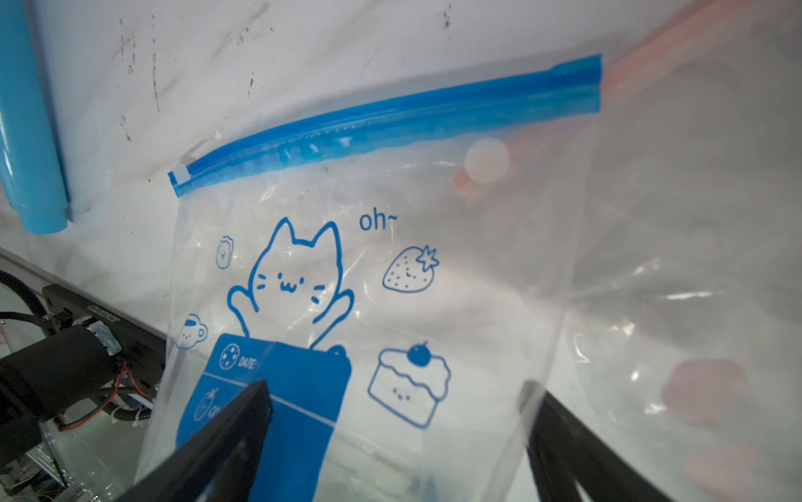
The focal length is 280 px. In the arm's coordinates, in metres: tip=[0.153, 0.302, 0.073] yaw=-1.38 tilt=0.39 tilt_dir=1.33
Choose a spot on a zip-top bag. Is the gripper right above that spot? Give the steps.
Zip-top bag: pixel (391, 283)
Going straight down, the gripper lands at: (426, 326)
Offset right in the picture ≈ -0.018 m
Offset up in the picture ≈ 0.018 m
Picture right, in the arm's axes = (cos(yaw), sin(yaw)) = (cos(-1.38), sin(-1.38)) = (0.190, -0.982)
Picture up, in the arm's axes = (-sin(yaw), cos(yaw)) = (0.982, 0.190)
Move = offset right × picture right + offset up × picture up = -0.018 × (0.190, -0.982) + 0.018 × (0.982, 0.190) = (0.014, 0.021) m
Goal = tip + move = (0.153, 0.302) + (0.014, 0.021) = (0.167, 0.323) m
Length of the move = √(0.014² + 0.021²) = 0.025 m
Lined up (within 0.02 m)? 0.025 ≥ 0.02, so no
